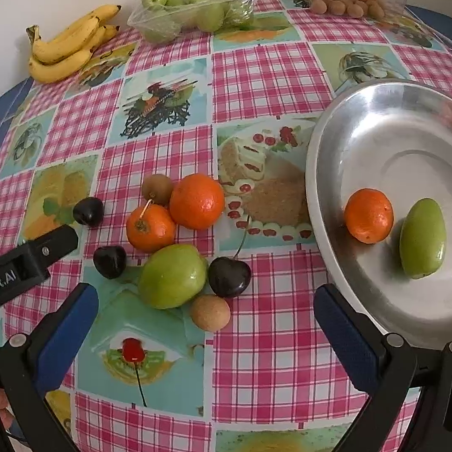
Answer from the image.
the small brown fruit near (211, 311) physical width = 1.0 in
